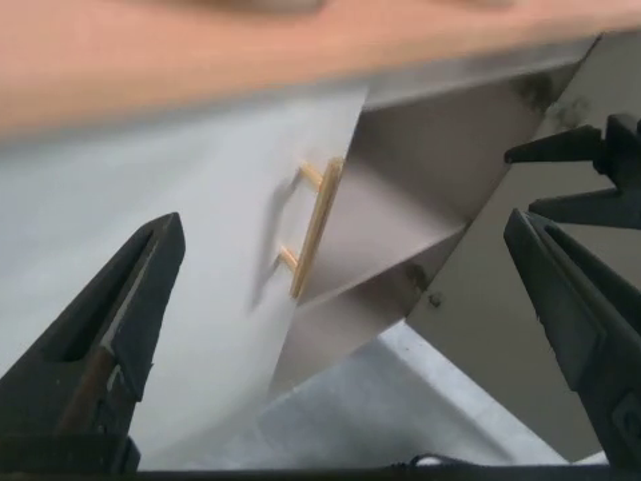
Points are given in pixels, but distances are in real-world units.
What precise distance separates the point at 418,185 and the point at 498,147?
164 mm

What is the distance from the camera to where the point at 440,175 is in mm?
735

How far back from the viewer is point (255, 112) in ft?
0.722

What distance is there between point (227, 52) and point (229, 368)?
369 millimetres

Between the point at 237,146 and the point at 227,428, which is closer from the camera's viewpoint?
the point at 237,146

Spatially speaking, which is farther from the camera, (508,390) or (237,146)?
(508,390)

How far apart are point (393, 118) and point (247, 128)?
59.0 cm

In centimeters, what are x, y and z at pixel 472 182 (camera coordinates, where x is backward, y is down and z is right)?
(-68.9, -9.2, 23.9)

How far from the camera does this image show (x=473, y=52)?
0.932 ft

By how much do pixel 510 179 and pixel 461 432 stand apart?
22.24 inches

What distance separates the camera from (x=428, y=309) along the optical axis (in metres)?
0.845

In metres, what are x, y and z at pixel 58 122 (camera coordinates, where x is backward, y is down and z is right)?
(-0.145, -0.040, -0.089)

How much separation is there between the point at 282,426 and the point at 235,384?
372 mm

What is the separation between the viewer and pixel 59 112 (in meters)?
0.141

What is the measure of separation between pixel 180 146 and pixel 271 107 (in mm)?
51

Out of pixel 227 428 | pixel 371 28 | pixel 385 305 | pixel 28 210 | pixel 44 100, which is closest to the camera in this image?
pixel 44 100

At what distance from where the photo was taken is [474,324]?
78.0 cm

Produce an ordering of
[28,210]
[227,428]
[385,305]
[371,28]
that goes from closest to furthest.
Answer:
1. [28,210]
2. [371,28]
3. [227,428]
4. [385,305]

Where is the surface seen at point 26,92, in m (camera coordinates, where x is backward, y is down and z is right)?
(-0.130, -0.045, -0.090)

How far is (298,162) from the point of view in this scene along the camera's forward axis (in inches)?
10.85

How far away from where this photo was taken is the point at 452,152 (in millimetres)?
701

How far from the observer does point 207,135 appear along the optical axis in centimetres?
21.0

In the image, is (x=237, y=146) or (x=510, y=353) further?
(x=510, y=353)
